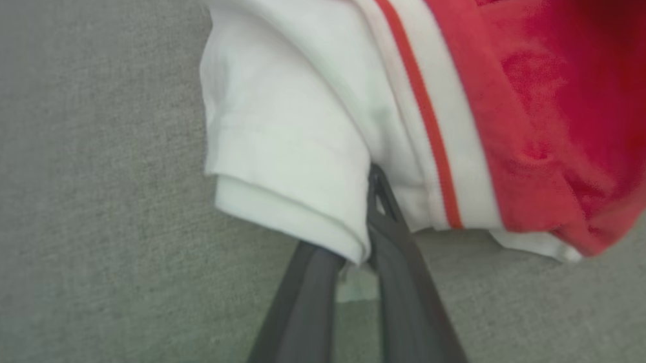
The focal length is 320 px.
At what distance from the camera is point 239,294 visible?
0.111 m

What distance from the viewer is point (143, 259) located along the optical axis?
0.115 m

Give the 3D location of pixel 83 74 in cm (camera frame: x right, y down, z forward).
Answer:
(-10.9, -4.9, 14.4)

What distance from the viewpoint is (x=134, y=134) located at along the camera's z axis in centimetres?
13.1

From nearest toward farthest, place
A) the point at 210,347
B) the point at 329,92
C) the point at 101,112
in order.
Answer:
the point at 329,92 < the point at 210,347 < the point at 101,112

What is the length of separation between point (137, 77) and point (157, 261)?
3.26 inches

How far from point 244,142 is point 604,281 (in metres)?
0.135

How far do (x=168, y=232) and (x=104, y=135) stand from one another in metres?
0.052

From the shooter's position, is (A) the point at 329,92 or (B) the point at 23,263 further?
(B) the point at 23,263

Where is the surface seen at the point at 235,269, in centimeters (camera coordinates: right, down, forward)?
(-3.0, 3.0, 11.3)

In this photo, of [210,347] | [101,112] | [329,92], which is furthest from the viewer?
[101,112]

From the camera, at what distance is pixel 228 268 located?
0.113 meters

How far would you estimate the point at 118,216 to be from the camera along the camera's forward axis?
12.0 centimetres

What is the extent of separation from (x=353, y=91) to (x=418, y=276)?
0.162 feet

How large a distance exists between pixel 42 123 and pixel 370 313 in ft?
0.503

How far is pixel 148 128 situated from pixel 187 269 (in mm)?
61

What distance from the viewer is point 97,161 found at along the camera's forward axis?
0.419 feet

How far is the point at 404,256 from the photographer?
7.3 centimetres

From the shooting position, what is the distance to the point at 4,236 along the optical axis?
0.119 metres

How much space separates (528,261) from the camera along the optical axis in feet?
0.366

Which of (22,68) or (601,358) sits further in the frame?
(22,68)

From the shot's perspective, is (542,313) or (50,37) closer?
(542,313)

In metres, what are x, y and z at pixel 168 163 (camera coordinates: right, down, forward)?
(-0.060, -0.007, 0.127)
